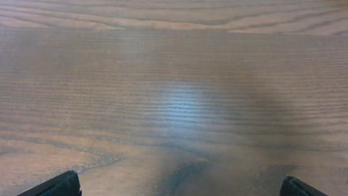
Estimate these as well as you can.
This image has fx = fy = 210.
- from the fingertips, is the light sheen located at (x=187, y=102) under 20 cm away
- yes
